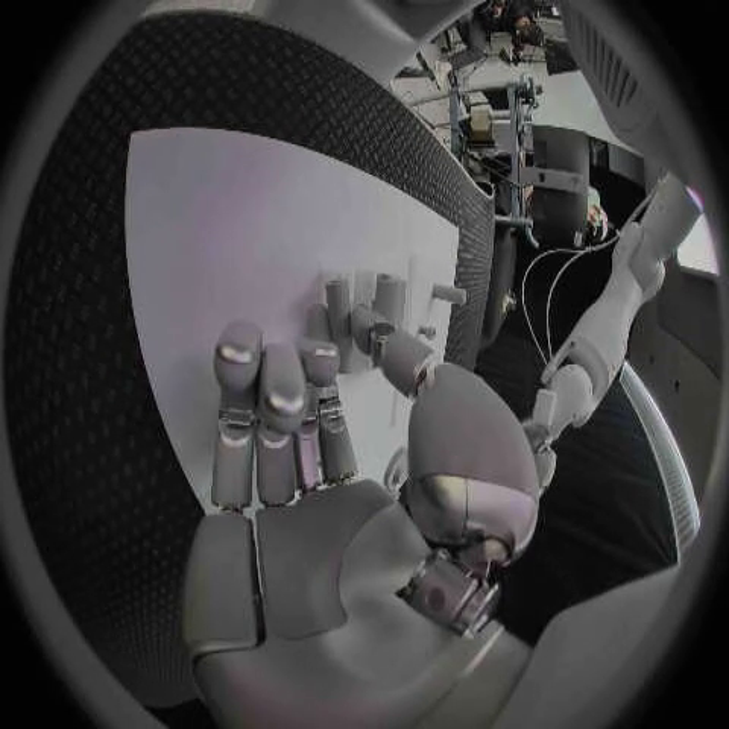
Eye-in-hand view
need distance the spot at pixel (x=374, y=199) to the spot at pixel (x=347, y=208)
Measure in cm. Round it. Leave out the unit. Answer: 3
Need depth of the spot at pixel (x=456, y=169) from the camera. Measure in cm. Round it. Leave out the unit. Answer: 25
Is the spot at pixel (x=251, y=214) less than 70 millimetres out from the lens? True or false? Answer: false
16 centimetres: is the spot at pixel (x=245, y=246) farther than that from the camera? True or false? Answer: false
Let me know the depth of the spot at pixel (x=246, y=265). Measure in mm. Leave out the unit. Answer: 99
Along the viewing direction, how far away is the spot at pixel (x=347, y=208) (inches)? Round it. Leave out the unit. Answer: 5
